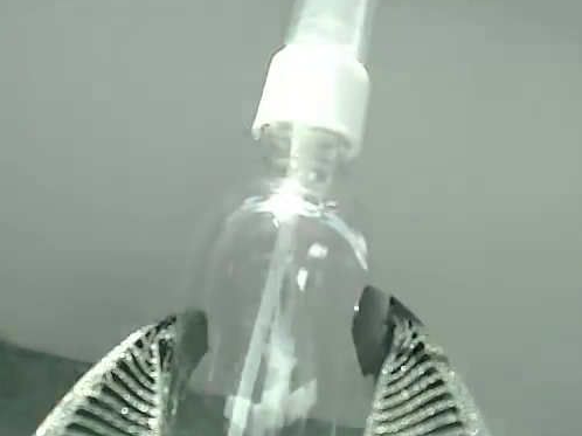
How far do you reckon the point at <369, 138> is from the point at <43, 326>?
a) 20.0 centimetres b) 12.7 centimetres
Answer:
a) 20.0 centimetres
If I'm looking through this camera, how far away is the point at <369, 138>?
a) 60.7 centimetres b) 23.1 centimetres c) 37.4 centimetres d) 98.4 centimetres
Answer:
b) 23.1 centimetres
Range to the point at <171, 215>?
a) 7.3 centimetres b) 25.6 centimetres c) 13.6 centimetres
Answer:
b) 25.6 centimetres
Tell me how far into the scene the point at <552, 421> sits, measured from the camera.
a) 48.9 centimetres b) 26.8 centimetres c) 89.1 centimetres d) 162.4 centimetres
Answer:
b) 26.8 centimetres
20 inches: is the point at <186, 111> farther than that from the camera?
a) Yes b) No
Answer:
b) No
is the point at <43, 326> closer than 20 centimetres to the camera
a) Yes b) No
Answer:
b) No
